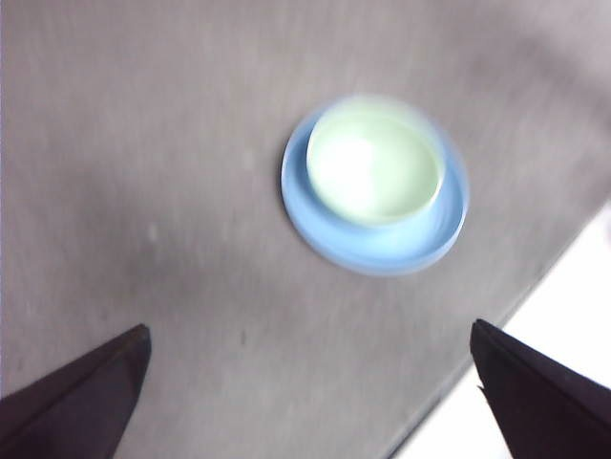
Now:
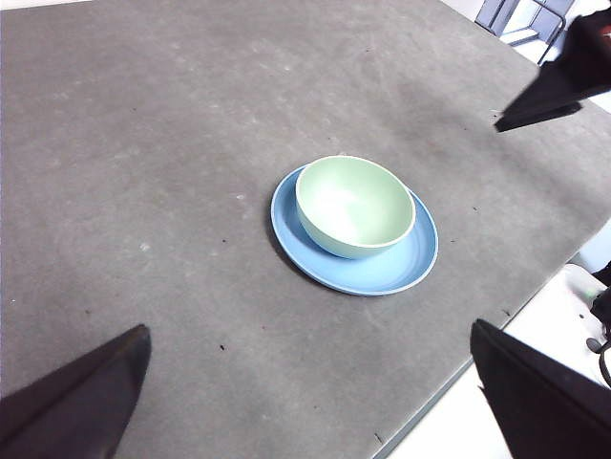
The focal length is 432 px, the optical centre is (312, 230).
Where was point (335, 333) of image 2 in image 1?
[358, 311]
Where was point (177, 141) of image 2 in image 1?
[176, 102]
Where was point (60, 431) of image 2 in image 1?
on the gripper
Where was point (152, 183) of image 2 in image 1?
[155, 157]
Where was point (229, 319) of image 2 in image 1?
[249, 306]
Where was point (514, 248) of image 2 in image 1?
[550, 197]
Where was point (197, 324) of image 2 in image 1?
[217, 314]
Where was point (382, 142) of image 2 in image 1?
[404, 79]
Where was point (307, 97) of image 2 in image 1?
[317, 29]
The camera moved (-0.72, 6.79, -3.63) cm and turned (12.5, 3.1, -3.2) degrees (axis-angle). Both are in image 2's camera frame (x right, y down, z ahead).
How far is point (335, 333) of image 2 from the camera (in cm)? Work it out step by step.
Match in image 1: (358, 311)
Lens distortion: small
With the camera's turn undone = (358, 311) rotated by (-12.5, -3.1, 3.2) degrees = (329, 416)
Parallax in y = 416 − 333 = 83 px
Pixels from centre = 416 − 230 = 186 px
Depth = (focal length × move down − pixels from centre × move ahead) / parallax = (432 × 6.79 − 186 × (-3.63)) / 83 = (2933.28 − (-675.18)) / 83 = 3608.46 / 83 = 43.5 cm
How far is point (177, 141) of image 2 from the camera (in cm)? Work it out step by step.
Match in image 1: (176, 102)
Lens distortion: small
With the camera's turn undone = (176, 102) rotated by (-12.5, -3.1, 3.2) degrees = (161, 191)
Parallax in y = 191 − 141 = 50 px
Pixels from centre = 191 − 230 = -39 px
Depth = (focal length × move down − pixels from centre × move ahead) / parallax = (432 × 6.79 − (-39) × (-3.63)) / 50 = (2933.28 − 141.57) / 50 = 2791.71 / 50 = 55.8 cm
